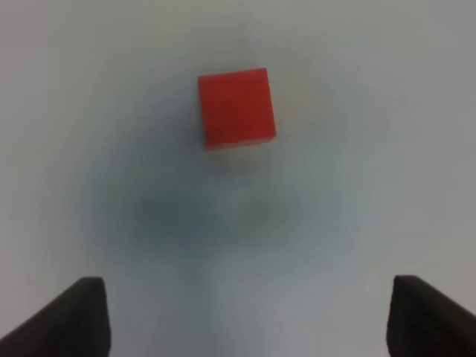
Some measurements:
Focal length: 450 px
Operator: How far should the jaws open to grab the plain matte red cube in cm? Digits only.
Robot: 4.1
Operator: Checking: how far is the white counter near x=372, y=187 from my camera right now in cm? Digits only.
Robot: 30.2
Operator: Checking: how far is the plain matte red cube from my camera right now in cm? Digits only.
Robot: 26.2
